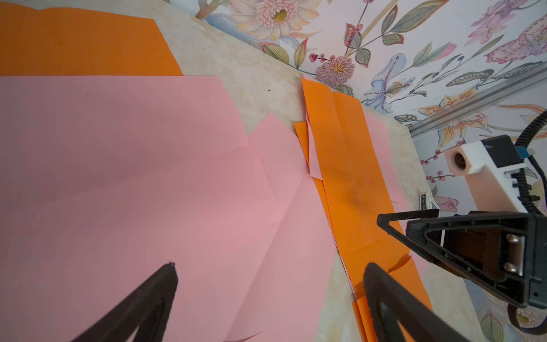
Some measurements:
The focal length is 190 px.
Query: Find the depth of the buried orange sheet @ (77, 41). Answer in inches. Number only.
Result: 7.4
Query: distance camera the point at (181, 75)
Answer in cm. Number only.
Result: 24.2
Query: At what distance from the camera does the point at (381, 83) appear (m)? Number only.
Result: 0.474
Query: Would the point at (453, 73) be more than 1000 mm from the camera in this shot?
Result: Nope.
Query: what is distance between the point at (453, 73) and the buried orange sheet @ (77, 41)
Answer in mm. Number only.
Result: 705
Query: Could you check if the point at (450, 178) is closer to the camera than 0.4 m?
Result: Nope.
